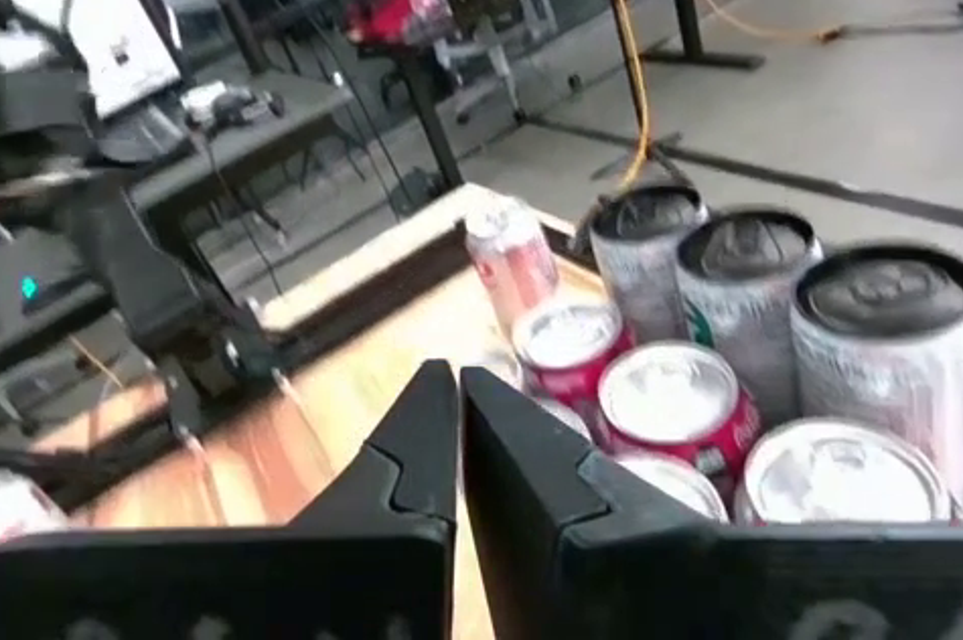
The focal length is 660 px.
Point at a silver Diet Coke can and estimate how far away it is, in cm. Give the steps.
Location: (509, 252)
Edges: (481, 276), (548, 248)
Apparent size = √((548 - 481)² + (276 - 248)²) = 73 px
True size ≈ 6.1 cm
Distance = focal length × true size / apparent size = 660 × 6.1 / 73 = 55.2 cm
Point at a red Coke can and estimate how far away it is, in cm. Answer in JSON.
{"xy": [676, 404], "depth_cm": 26.3}
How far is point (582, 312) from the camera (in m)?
0.33
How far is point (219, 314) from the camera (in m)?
0.67
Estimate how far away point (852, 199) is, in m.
1.93
